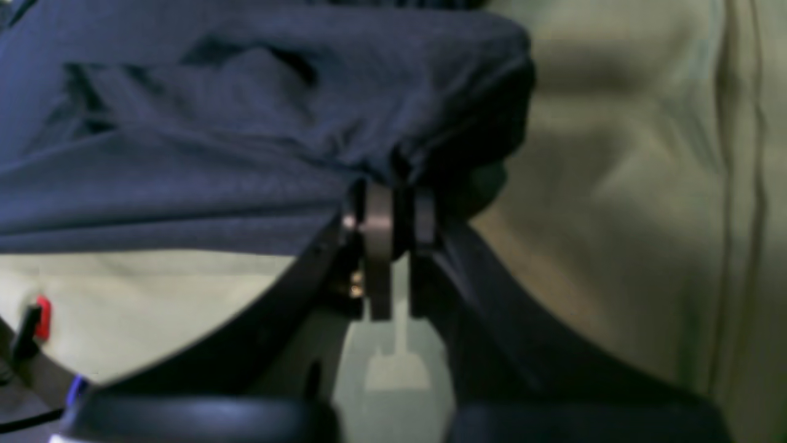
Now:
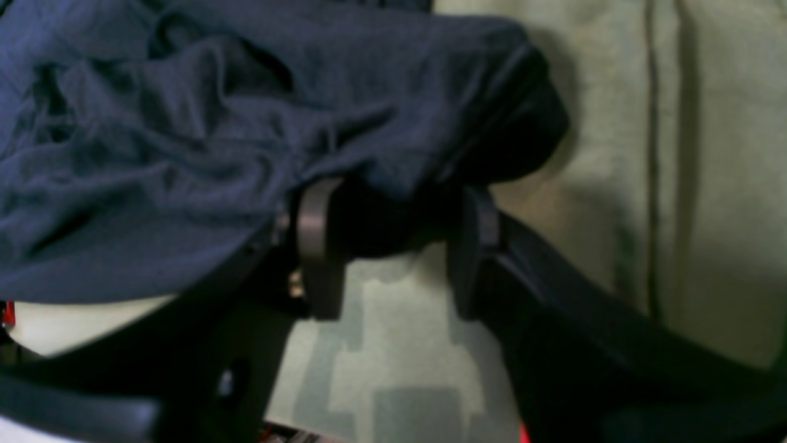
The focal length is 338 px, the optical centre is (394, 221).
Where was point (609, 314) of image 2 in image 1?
on the gripper
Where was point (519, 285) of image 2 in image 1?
on the gripper
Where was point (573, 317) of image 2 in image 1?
on the gripper
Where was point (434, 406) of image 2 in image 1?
out of view
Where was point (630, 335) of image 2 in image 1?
on the gripper
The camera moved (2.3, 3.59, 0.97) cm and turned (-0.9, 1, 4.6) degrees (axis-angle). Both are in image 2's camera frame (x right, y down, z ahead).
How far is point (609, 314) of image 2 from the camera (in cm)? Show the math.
Match in image 1: it moves with the camera, so can't triangulate
Estimated depth ≈ 5.8 cm
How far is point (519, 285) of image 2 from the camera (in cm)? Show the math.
Match in image 1: it moves with the camera, so can't triangulate
Estimated depth ≈ 7.0 cm
